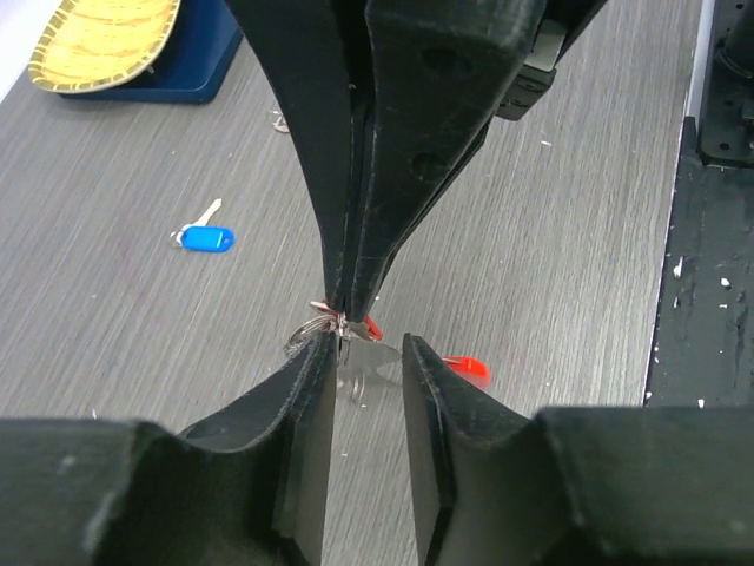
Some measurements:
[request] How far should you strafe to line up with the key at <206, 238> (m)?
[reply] Roughly 0.142 m left for the key at <206, 238>.
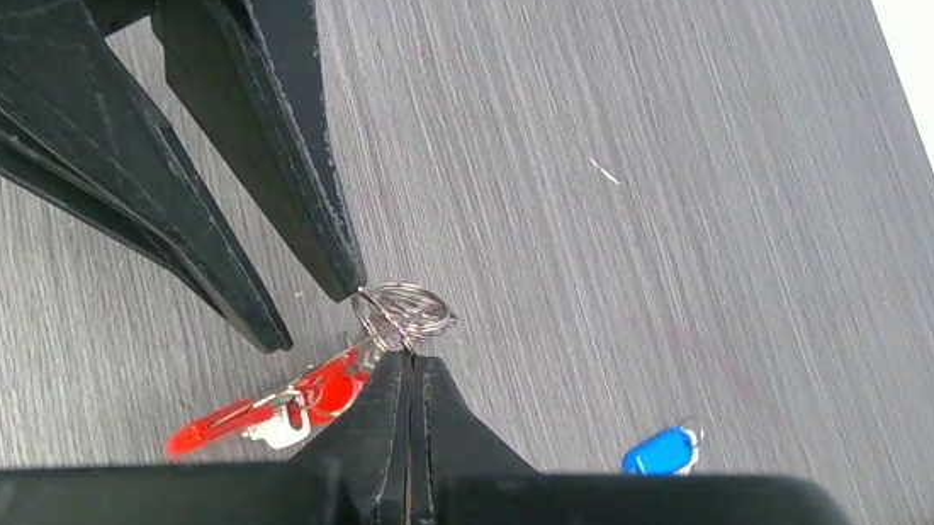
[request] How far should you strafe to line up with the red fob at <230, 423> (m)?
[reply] Roughly 0.082 m left for the red fob at <230, 423>.
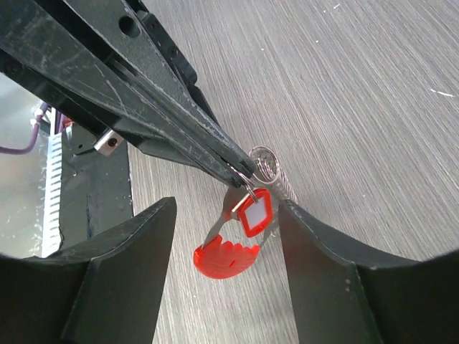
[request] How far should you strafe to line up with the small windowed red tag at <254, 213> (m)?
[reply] Roughly 0.015 m right for the small windowed red tag at <254, 213>.
